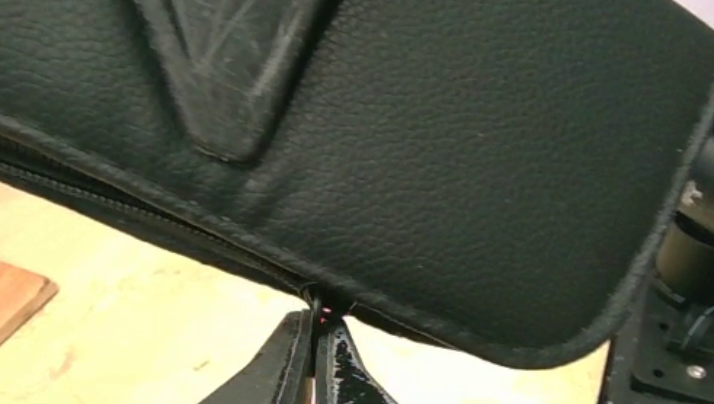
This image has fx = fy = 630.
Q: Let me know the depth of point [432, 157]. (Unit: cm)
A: Its depth is about 12.0 cm.
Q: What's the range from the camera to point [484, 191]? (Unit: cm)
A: It's 12.2 cm away.
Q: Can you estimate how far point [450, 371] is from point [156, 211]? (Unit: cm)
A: It's about 33.1 cm.
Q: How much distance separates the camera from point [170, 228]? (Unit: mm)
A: Roughly 122 mm from the viewpoint.
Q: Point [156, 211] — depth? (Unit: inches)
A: 4.6 in from the camera.
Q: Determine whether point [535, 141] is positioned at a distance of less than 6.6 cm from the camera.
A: No.
